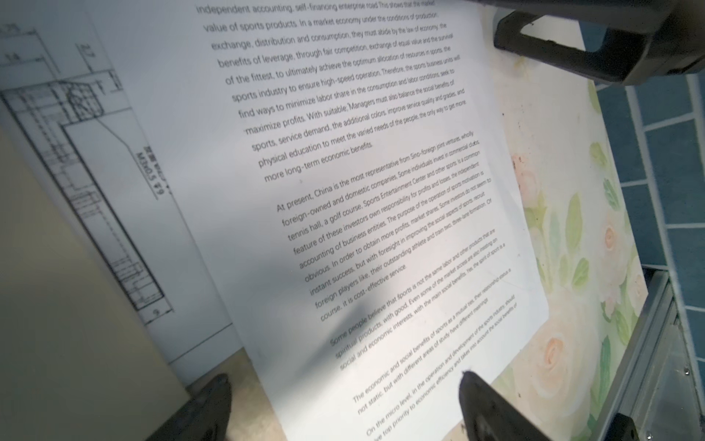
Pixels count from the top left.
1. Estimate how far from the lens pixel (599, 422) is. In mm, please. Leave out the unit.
246
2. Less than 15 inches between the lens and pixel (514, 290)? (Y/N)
Y
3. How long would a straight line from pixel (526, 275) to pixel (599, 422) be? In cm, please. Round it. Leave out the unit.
19
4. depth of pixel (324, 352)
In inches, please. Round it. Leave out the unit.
5
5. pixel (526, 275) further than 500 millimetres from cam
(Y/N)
N
